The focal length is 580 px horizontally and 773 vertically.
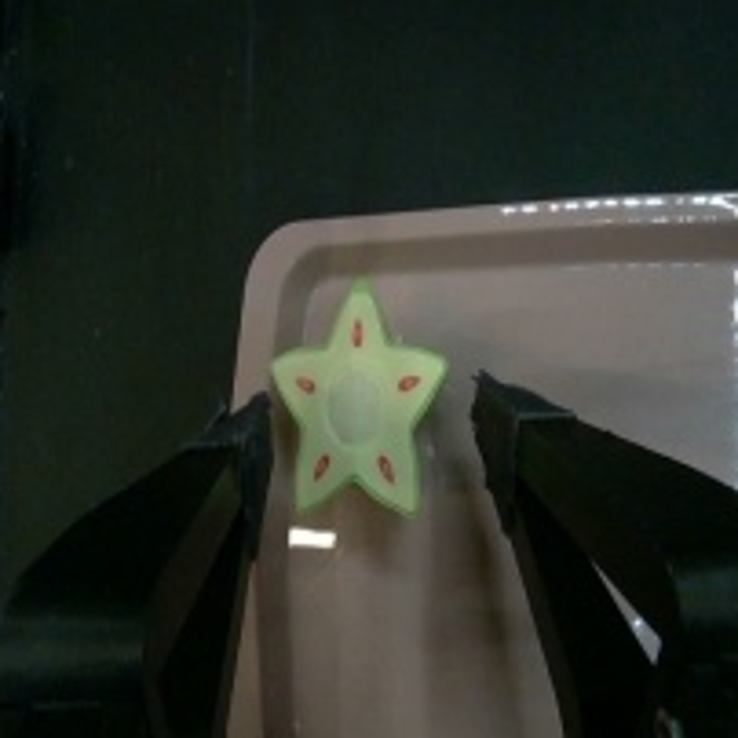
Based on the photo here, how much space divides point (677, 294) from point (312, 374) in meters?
0.103

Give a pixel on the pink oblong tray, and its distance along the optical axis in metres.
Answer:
(462,655), 0.169 metres

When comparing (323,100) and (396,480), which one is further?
(323,100)

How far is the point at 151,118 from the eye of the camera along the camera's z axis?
0.212 metres

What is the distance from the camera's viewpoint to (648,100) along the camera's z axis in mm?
171

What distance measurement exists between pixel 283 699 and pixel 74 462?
99mm

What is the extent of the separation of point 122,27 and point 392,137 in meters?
0.118

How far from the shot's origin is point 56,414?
0.209 m

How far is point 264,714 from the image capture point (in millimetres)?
177

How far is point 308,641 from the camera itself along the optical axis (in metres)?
0.179

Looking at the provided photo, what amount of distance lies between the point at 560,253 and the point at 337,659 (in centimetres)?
11.3

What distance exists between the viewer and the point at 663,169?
0.168 meters

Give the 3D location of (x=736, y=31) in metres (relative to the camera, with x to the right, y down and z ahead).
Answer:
(0.107, -0.074, 0.168)

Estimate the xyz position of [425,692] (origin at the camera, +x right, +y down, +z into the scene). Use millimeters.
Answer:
(16, 71, 171)

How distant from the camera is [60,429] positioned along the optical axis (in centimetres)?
20.8

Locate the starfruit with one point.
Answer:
[363,411]

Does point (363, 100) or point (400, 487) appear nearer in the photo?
point (400, 487)

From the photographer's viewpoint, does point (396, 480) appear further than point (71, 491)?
No

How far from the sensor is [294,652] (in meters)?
0.180
